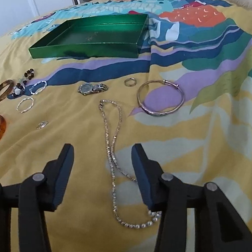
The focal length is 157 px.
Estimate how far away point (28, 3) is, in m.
2.047
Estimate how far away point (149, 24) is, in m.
0.397
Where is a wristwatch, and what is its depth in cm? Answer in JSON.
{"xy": [92, 88], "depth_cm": 26.8}
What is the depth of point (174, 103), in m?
0.202
